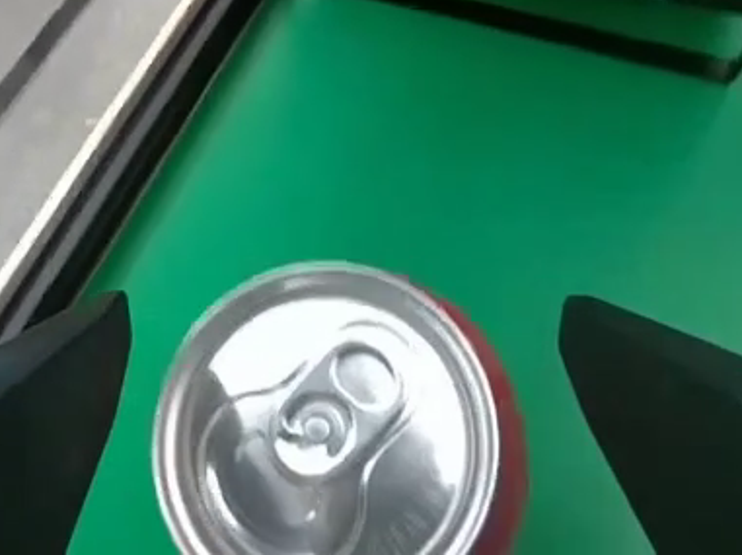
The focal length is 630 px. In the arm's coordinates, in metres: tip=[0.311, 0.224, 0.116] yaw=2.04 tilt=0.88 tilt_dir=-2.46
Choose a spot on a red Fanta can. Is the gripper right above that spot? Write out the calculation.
Red Fanta can: pixel (332, 419)
Where the gripper would land: (370, 359)
Error right in the image ≈ -0.009 m
Error up in the image ≈ -0.012 m
Image right, in the arm's axes = (cos(yaw), sin(yaw)) = (cos(2.04), sin(2.04)) = (-0.452, 0.892)
Image up, in the arm's axes = (-sin(yaw), cos(yaw)) = (-0.892, -0.452)
Move = error right × image right + error up × image up = -0.009 × (-0.452, 0.892) + (-0.012) × (-0.892, -0.452) = (0.015, -0.003) m
Target = tip + move = (0.311, 0.224) + (0.015, -0.003) = (0.326, 0.221) m
Distance to move = √(0.015² + (-0.003)²) = 0.015 m
Lined up (within 0.02 m)? 0.015 < 0.02, so yes
